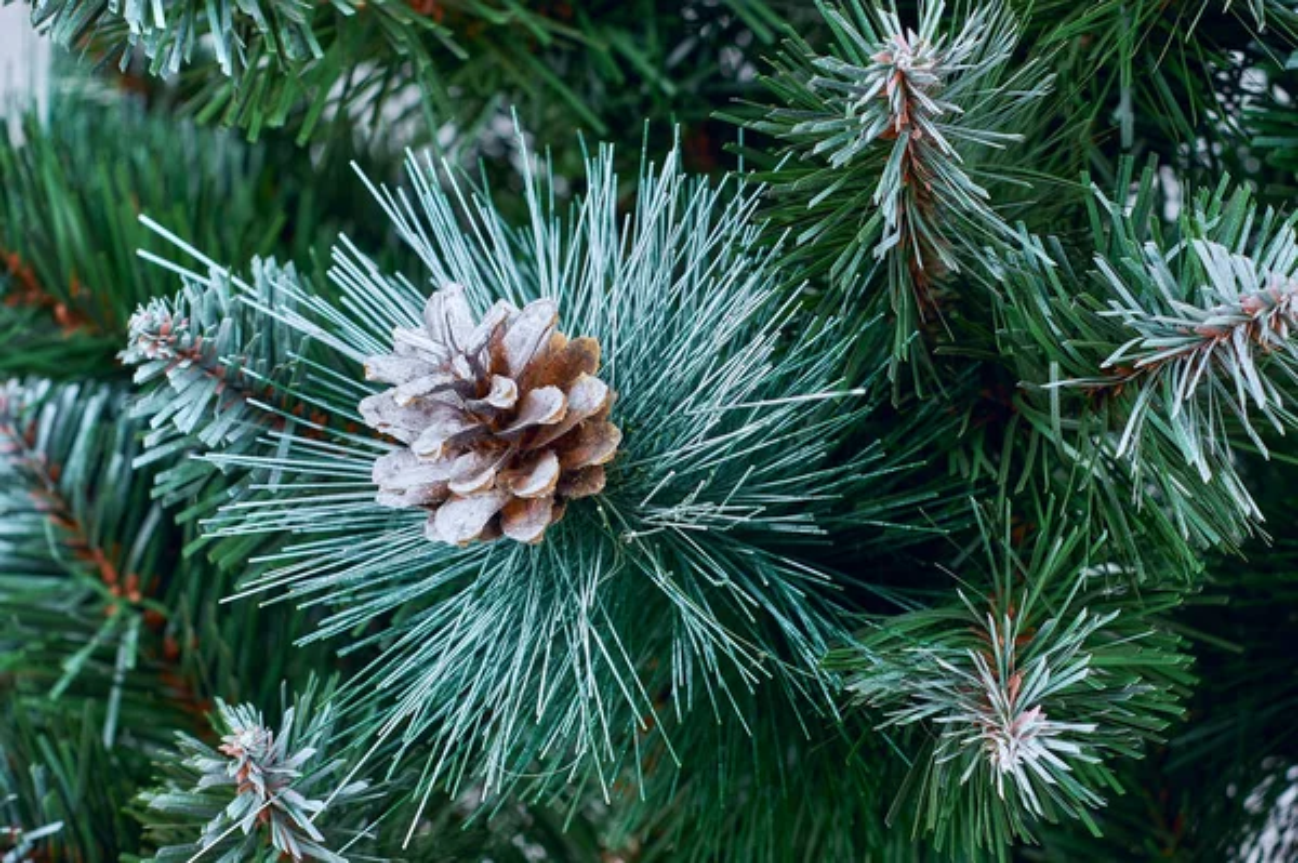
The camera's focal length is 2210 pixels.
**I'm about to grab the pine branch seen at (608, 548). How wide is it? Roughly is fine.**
140 mm

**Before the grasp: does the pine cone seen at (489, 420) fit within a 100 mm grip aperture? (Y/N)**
Y

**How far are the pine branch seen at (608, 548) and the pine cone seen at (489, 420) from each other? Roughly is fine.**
46 mm

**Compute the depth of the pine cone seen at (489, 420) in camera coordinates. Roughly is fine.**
431 mm

